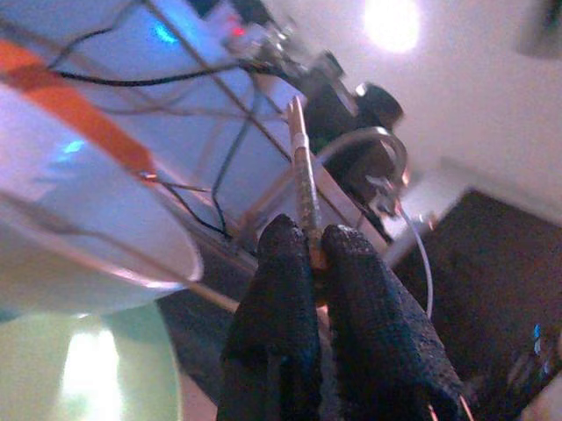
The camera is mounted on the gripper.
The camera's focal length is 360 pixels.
- viewer distance to the chopsticks located at (304,189): 4.6 inches.
- camera proximity the point at (24,342) vs the point at (276,198): The point at (24,342).
- the point at (396,149) depth: 21.7 inches.
- distance camera to the point at (416,311): 2.6 inches.
- the point at (24,342)–the chopsticks located at (304,189) distance: 5.8 inches.
- measured depth of the point at (380,208): 20.6 inches.
